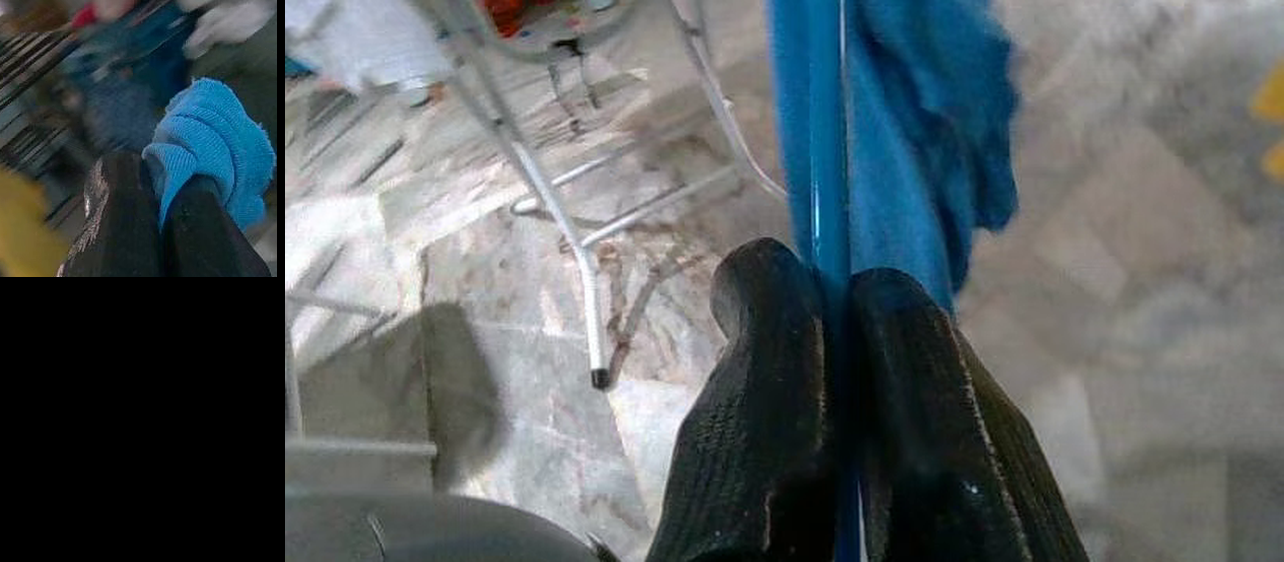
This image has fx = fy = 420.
From the look of it, the spot at pixel (182, 248) is 0.065 m from the camera.
The blue garment located at (214, 144) appears at a camera distance of 0.087 m.
Between the spot at pixel (186, 193) and the spot at pixel (233, 134), the more distant from the lens is the spot at pixel (233, 134).
The spot at pixel (176, 230) lies at roughly 0.067 m from the camera.
The spot at pixel (199, 38) is at a depth of 1.177 m.
